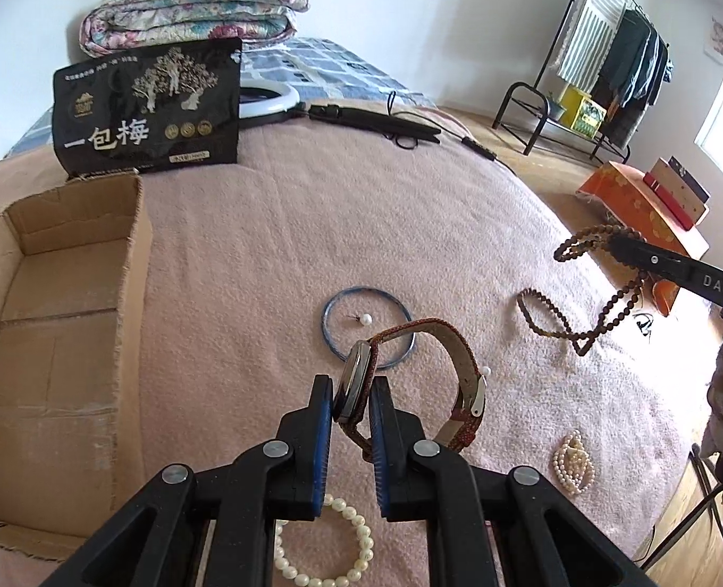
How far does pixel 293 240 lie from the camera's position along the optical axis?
0.930 feet

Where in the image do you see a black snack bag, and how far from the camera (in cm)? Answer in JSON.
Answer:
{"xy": [147, 110], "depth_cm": 26.5}

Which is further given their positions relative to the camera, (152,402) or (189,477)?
(152,402)

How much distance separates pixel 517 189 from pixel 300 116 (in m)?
0.36

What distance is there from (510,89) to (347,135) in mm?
1754

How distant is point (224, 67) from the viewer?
0.885 ft

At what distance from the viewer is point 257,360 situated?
206mm

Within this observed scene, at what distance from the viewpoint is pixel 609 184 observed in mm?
1236

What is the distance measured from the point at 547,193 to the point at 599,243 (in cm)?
142.5

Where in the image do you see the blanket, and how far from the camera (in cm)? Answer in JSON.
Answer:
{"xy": [554, 323], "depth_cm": 29.8}

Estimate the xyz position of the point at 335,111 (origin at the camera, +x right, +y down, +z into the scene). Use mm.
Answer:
(-38, -282, 453)

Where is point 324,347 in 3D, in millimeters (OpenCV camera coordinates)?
(-26, 37, 225)

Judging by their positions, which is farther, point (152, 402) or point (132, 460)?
point (152, 402)

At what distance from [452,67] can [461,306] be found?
1.95 metres

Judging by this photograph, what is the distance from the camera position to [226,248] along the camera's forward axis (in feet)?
0.85

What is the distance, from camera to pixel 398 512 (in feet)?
0.21

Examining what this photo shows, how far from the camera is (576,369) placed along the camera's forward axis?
0.27 metres

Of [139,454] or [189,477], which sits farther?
[139,454]

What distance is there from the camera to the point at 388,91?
0.71 meters

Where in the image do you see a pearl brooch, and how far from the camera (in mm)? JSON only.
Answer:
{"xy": [573, 460], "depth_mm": 205}

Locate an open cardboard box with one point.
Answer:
(44,339)

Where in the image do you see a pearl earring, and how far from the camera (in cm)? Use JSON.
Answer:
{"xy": [364, 320], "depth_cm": 24.2}

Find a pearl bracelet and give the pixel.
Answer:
(326, 546)
